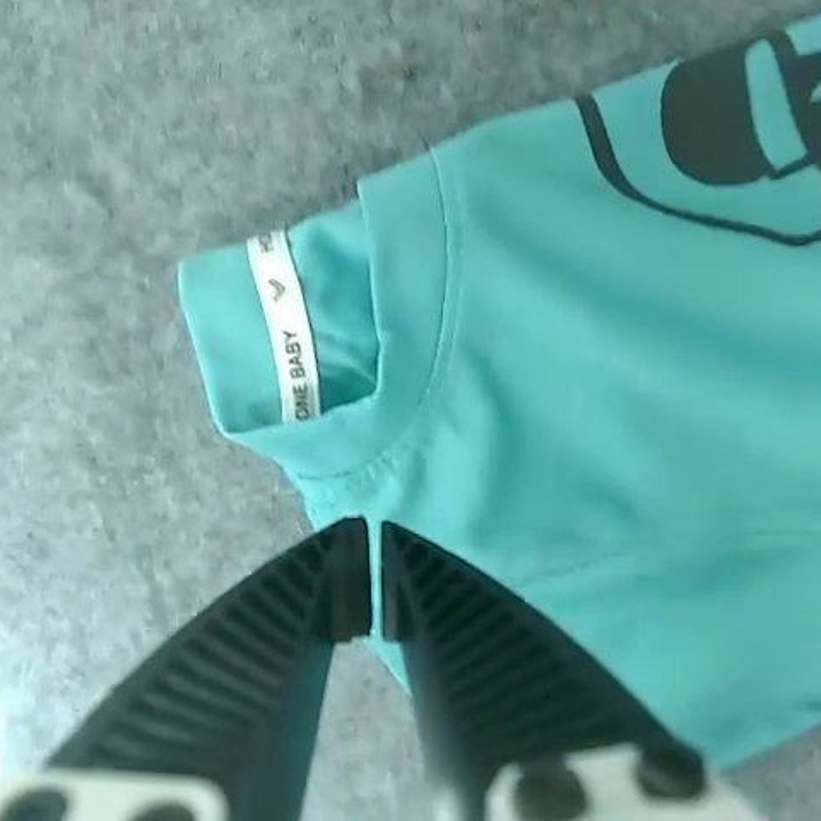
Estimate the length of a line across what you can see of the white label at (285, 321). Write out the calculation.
Physical span ≈ 4.7 cm
Endpoints: (267, 236), (306, 418)
Apparent span = sqrt((306 - 267)^2 + (418 - 236)^2) = 186 px
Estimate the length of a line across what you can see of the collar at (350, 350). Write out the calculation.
Physical span ≈ 6.0 cm
Endpoints: (296, 227), (391, 441)
Apparent span = sqrt((391 - 296)^2 + (441 - 227)^2) = 234 px
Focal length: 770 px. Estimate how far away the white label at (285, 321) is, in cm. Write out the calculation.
Distance = focal length * physical span / apparent span = 770 * 4.7 / 186 = 19.5 cm
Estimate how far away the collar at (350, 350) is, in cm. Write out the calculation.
Distance = focal length * physical span / apparent span = 770 * 6.0 / 234 = 19.7 cm
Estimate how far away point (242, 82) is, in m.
0.20
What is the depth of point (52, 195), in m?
0.21
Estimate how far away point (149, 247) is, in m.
0.21
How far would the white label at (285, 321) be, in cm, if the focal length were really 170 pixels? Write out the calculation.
Distance = focal length * physical span / apparent span = 170 * 4.7 / 186 = 4.3 cm
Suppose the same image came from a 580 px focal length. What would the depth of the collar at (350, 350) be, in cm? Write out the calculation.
Distance = focal length * physical span / apparent span = 580 * 6.0 / 234 = 14.9 cm
